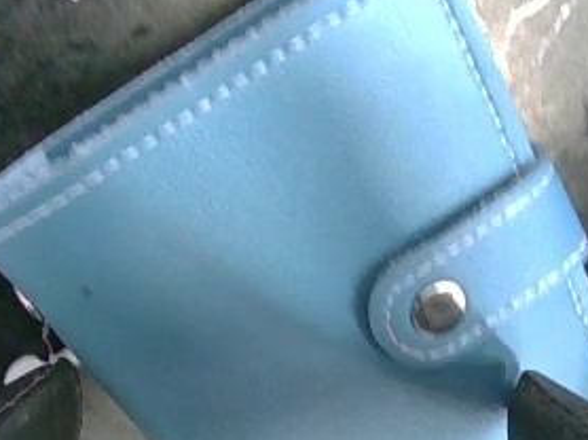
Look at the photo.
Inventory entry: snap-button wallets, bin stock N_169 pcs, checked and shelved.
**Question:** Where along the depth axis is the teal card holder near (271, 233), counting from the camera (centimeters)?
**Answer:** 12.2 centimeters.

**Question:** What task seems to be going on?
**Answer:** A gripper seems to be reaching for or picking up a blue wallet.

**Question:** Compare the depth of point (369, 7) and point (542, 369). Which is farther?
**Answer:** Point (542, 369).

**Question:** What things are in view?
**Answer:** A blue wallet with a snap strap, dark gripper tips, a mottled surface

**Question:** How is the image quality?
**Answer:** Slightly blurry and grainy, with uneven light

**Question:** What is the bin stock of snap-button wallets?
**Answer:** N_169 pcs

